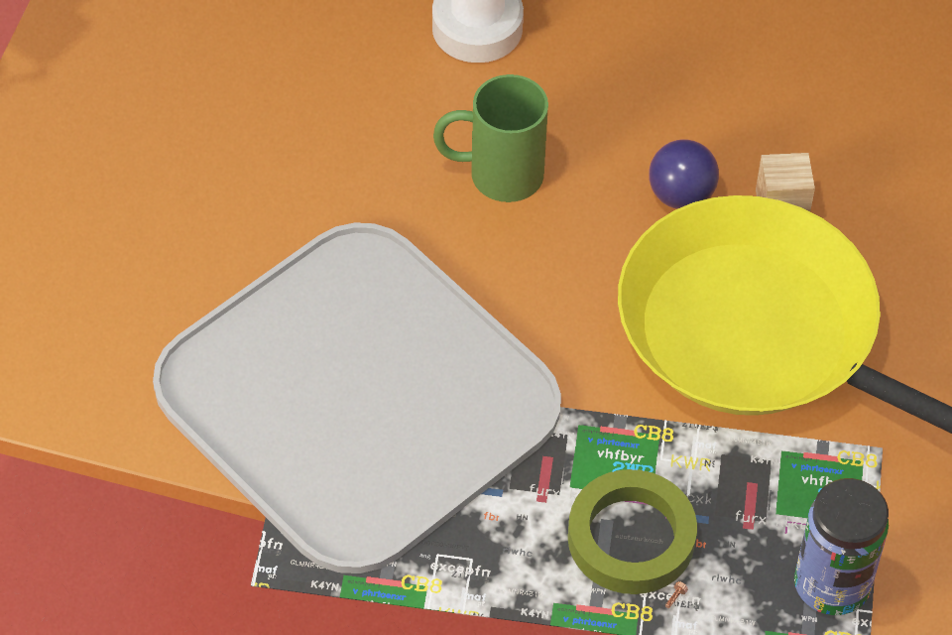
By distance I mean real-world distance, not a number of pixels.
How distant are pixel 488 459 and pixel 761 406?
25.5 cm

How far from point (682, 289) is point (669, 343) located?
0.063m

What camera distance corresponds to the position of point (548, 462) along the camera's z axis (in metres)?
2.398

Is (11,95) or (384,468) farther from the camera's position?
(11,95)

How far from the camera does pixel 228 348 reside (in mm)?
2459

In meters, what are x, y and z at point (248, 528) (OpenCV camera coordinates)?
(-0.267, 0.247, 3.140)

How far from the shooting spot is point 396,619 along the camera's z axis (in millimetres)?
3075

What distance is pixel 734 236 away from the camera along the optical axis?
8.306 ft

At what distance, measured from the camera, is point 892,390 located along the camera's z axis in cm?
238.9

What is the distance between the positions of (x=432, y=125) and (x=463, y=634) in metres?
0.711

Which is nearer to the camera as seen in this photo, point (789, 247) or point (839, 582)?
point (839, 582)

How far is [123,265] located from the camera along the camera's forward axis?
2.515m

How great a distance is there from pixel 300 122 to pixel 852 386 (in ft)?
1.960

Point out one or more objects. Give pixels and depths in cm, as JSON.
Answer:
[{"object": "tray", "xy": [356, 396], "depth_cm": 243.2}, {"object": "block", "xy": [786, 179], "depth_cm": 251.6}]

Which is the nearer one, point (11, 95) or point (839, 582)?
point (839, 582)

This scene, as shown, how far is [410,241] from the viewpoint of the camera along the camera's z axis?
99.22 inches

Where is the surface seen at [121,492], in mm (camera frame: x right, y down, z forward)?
(-419, 207, 3164)

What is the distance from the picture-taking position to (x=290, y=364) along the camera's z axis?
8.038 feet
